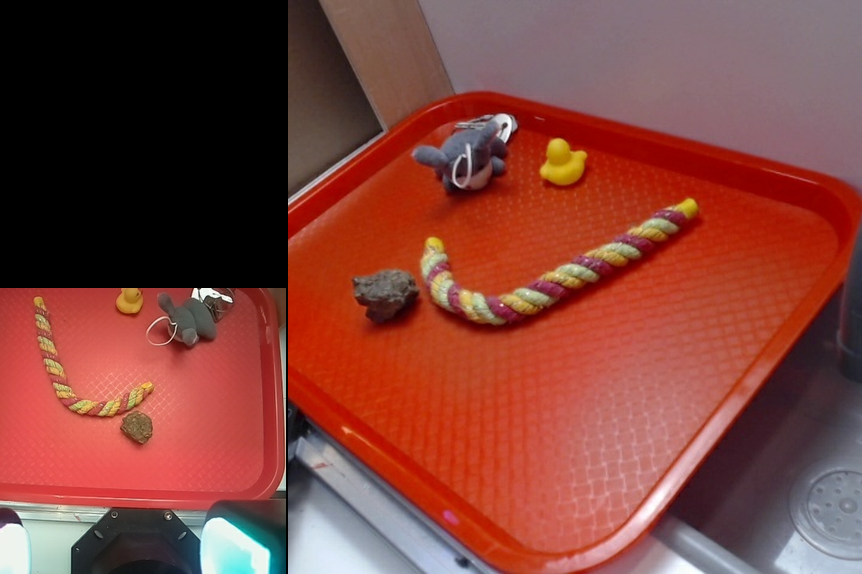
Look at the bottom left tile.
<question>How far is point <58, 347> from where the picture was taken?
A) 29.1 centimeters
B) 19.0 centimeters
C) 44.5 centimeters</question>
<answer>A) 29.1 centimeters</answer>
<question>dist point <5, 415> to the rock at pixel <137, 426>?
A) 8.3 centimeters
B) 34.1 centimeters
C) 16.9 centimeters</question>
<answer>C) 16.9 centimeters</answer>
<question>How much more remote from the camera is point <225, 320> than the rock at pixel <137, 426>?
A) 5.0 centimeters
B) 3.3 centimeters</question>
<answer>A) 5.0 centimeters</answer>
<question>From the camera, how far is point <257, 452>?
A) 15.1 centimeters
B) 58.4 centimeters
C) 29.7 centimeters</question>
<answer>C) 29.7 centimeters</answer>
